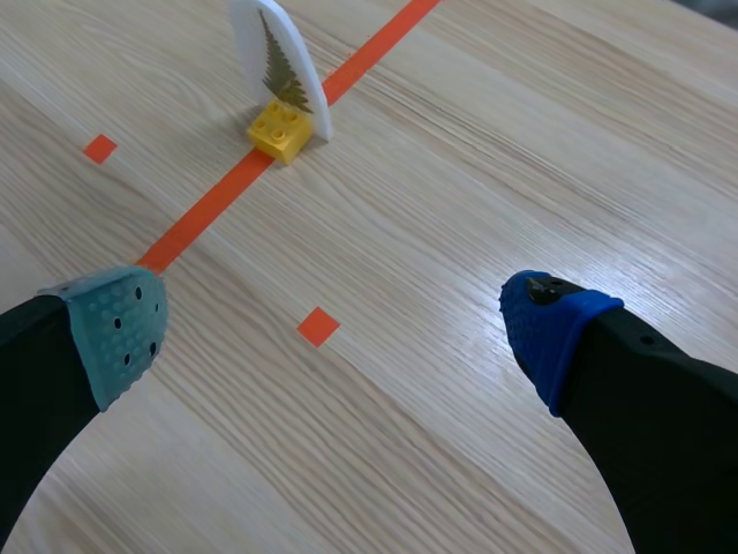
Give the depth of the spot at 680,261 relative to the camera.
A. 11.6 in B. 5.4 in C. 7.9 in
A.
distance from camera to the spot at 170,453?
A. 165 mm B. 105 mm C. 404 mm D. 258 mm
D.
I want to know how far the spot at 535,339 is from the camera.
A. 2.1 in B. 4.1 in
B.
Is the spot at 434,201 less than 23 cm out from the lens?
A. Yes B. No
B.
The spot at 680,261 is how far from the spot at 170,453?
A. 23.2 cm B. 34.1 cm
B.
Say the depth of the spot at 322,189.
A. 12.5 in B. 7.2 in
A.
